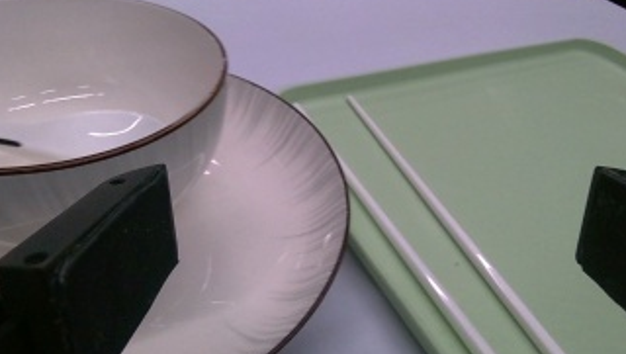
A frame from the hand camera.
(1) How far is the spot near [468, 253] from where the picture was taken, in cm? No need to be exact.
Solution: 20 centimeters
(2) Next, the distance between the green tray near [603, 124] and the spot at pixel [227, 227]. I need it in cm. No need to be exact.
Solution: 30 centimeters
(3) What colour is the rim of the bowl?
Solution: The rim of the bowl is brown.
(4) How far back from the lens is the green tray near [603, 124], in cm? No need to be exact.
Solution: 31 centimeters
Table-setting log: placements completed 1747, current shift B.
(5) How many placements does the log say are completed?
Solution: 1747 placements
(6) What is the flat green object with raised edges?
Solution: It is a tray.
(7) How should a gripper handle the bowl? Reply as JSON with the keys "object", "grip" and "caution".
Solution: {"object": "bowl", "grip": "pinch the rim gently with one finger inside and one outside", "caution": "it may be breakable, so avoid squeezing hard or knocking it"}
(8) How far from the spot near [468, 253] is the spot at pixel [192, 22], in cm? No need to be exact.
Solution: 16 centimeters
